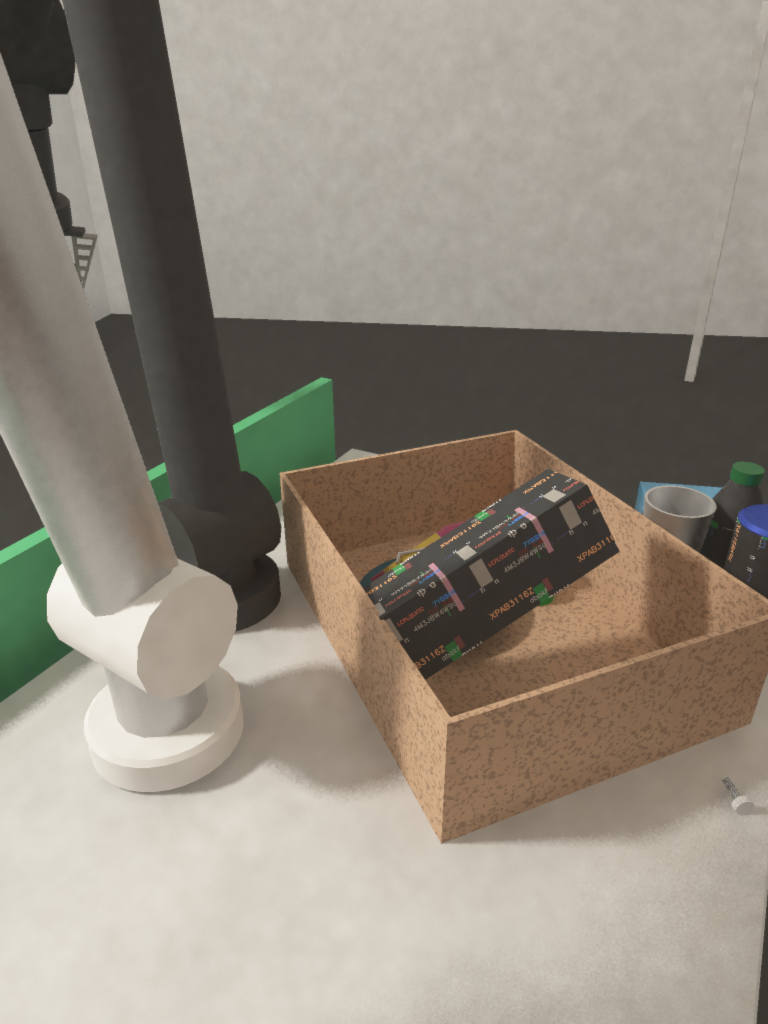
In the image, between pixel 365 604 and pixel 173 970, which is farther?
pixel 365 604

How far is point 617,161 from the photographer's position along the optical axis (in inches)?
143.05

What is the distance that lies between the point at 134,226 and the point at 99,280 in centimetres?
414.4

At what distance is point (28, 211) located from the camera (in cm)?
36.9

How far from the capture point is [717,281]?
383.1cm

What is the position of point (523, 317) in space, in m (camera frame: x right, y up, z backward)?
(0.782, 1.091, -4.076)

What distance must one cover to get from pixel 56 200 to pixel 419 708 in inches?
26.38

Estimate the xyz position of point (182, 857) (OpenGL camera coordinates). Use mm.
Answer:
(-145, -248, -522)

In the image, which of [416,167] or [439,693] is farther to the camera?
[416,167]

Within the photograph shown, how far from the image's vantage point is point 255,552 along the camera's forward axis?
74.0 cm

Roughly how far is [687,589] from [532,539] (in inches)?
7.32

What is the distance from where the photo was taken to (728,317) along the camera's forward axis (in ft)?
12.826

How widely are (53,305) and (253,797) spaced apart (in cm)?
38.5

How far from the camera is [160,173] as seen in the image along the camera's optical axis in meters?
0.579

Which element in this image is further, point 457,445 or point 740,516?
point 457,445

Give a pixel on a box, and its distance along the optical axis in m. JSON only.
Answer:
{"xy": [492, 569], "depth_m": 0.579}

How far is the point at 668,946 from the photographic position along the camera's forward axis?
0.465 meters

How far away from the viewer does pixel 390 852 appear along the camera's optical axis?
0.525 metres
